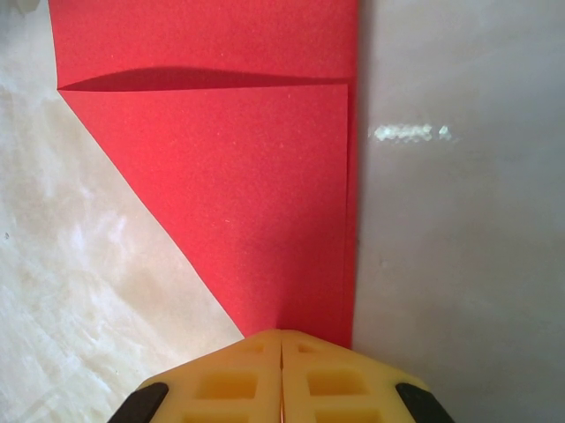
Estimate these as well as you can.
Seen from the camera, which is farther off, the surface at 101,100 or the surface at 56,205? The surface at 56,205
Need to know the nearer one: the surface at 146,337 or the surface at 106,363. The surface at 146,337
The surface at 176,340 to the surface at 485,394, how far? A rough figure will do. Say it as you would aloud. Nine centimetres
Compare the depth of the surface at 176,340 and the surface at 485,394. Which is farther? The surface at 176,340
distance the surface at 106,363 and the surface at 455,407
A rough figure will do. Say it as you would aloud. Fourteen centimetres
How far back from the lens is the surface at 455,407? A rough figure will do. Say it as you would aloud. Seven centimetres
Next, the distance between the surface at 56,205 and the surface at 146,337. A rough figure will do. Say it as you would aloud. Seven centimetres
